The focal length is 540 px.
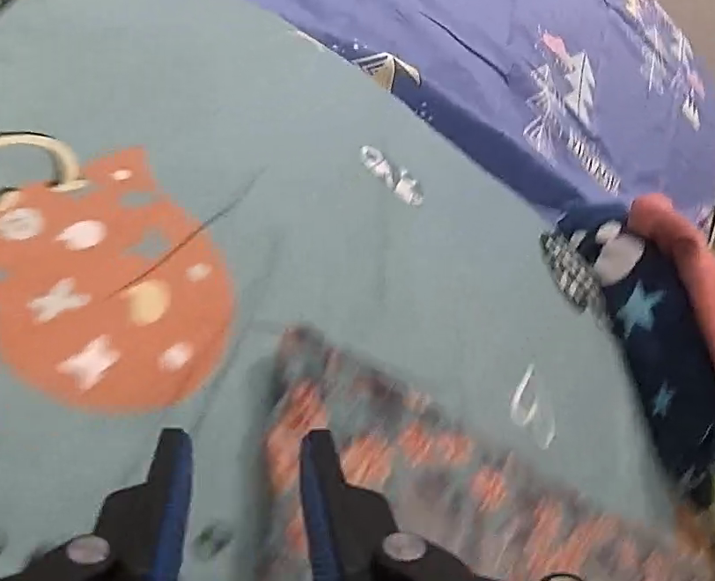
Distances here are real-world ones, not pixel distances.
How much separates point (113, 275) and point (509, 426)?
194 millimetres

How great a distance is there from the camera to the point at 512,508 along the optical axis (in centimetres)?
21.7

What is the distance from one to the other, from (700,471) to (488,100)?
1.696ft

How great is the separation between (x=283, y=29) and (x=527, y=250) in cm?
25.3

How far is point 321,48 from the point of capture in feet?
1.277

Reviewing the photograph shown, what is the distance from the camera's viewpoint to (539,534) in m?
0.220

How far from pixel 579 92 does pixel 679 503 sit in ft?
2.347

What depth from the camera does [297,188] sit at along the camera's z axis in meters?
0.262

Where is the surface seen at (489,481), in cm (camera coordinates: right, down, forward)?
(5.8, 7.9, 21.7)

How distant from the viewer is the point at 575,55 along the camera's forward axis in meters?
0.880

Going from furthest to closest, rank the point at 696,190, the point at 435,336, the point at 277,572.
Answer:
1. the point at 696,190
2. the point at 435,336
3. the point at 277,572

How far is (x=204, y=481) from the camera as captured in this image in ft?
0.484

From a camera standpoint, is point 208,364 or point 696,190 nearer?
point 208,364

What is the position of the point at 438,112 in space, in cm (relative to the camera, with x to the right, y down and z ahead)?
(10.0, -20.7, 61.1)

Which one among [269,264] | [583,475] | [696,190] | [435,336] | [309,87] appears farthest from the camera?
[696,190]

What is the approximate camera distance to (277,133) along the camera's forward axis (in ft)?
0.939

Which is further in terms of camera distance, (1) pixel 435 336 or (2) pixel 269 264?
(1) pixel 435 336

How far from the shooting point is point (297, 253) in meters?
0.232

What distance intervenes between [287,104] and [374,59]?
0.283 meters

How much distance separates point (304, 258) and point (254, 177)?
0.051 m

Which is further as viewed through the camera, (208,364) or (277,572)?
(208,364)

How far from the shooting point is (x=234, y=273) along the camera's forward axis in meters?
0.207

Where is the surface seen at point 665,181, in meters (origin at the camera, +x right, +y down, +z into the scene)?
(0.674, -0.233, 1.019)
